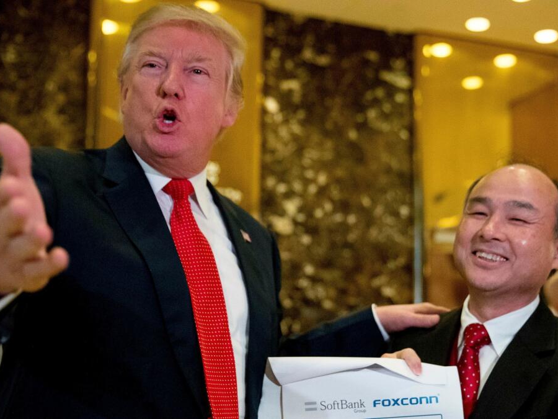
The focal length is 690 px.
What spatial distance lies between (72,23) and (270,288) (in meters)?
2.65

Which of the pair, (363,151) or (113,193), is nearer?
(113,193)

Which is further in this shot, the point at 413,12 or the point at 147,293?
the point at 413,12

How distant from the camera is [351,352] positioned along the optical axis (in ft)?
6.10

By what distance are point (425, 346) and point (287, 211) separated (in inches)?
94.9

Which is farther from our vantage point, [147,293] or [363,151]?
[363,151]

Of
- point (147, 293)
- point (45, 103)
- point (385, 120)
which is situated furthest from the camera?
point (385, 120)

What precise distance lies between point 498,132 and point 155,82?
3.45 meters

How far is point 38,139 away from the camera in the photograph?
12.2ft

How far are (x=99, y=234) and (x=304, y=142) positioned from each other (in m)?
2.94

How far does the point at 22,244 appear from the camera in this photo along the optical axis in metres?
0.91

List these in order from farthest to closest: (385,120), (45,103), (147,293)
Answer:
1. (385,120)
2. (45,103)
3. (147,293)

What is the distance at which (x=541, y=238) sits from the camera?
5.89ft

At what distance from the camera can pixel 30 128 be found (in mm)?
3693

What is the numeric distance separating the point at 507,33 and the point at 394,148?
1056 millimetres

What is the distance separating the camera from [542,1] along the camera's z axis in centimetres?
397

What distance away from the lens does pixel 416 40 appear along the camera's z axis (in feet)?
14.7

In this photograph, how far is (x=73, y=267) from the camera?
1358 mm

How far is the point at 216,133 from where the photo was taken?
1.74m

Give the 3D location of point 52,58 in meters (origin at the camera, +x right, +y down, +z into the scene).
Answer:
(-1.23, -0.82, 3.78)

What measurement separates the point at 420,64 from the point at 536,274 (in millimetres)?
2934

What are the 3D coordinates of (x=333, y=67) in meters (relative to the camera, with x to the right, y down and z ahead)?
(0.35, -0.90, 4.39)

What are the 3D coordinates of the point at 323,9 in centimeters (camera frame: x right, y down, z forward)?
(28, -125, 428)
